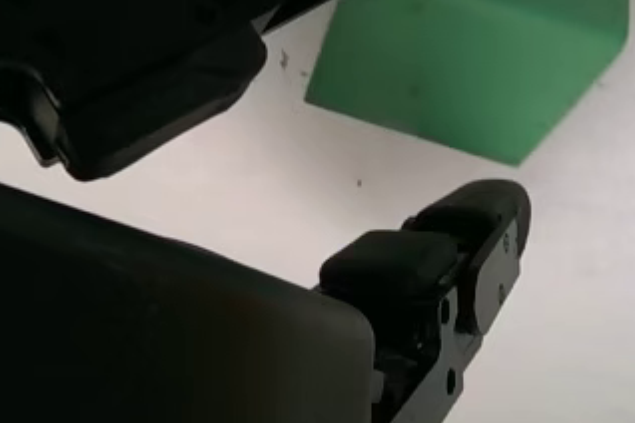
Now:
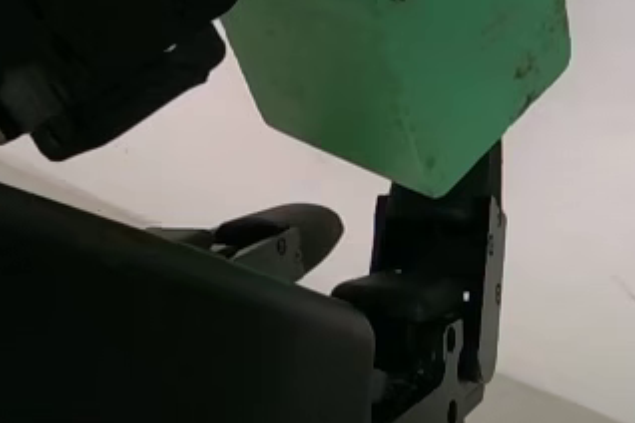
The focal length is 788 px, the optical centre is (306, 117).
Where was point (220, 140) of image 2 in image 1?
[500, 418]
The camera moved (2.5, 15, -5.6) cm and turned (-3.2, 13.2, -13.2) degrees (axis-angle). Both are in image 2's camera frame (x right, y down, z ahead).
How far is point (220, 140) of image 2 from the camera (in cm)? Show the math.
In image 1: (500, 418)
Lens distortion: small
Without the rotation = (500, 418) rotated by (3.2, -13.2, 13.2) degrees = (249, 378)
Disparity in y = 378 - 140 = 238 px
Pixels from centre = 378 - 117 = 261 px
Depth = (focal length * move down - pixels from centre * move ahead) / disparity = (788 * 15 - 261 * (-5.6)) / 238 = (11820 - (-1461.6)) / 238 = 13281.6 / 238 = 55.8 cm
